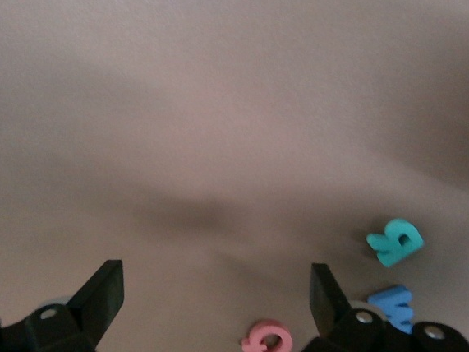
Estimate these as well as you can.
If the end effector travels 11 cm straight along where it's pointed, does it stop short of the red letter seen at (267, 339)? Nope.
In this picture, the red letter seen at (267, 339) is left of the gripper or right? right
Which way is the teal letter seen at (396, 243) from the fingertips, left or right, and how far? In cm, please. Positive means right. 12.6
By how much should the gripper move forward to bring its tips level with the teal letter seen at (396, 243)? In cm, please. 6.7
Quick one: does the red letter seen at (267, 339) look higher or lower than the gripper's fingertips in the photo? Lower.
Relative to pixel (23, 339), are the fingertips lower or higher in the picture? Higher.
